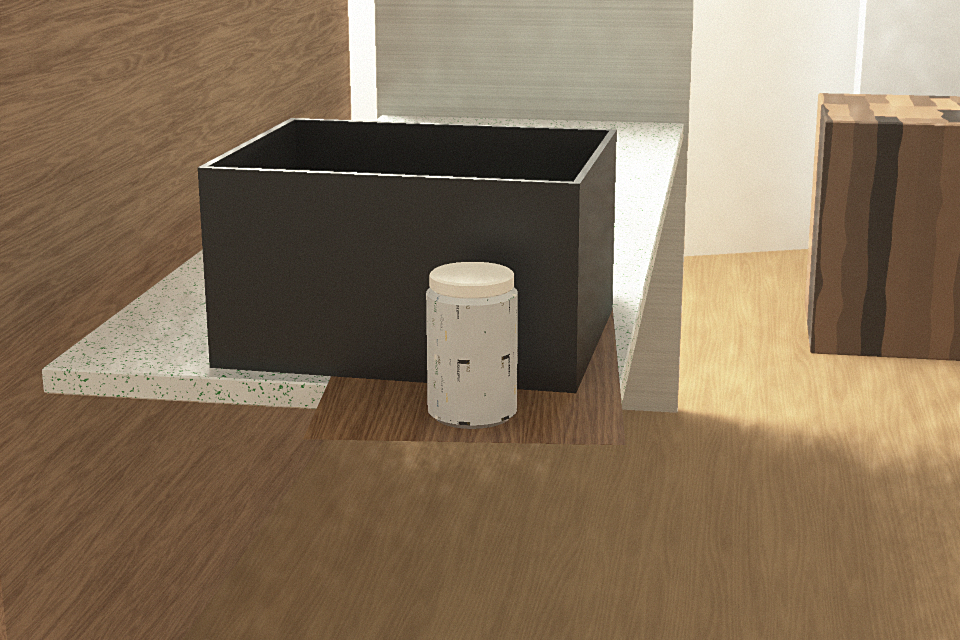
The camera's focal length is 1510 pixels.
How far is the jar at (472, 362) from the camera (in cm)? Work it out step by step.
Actual span ≈ 16.1 cm
Endpoints: (472, 262), (472, 428)
Span in pixels = 428 − 262 = 166 px
Distance = focal length × actual span ÷ span in pixels = 1510 × 16.1 ÷ 166 = 146.5 cm
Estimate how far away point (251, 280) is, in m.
1.59
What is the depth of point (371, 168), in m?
1.84
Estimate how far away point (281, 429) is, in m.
2.78
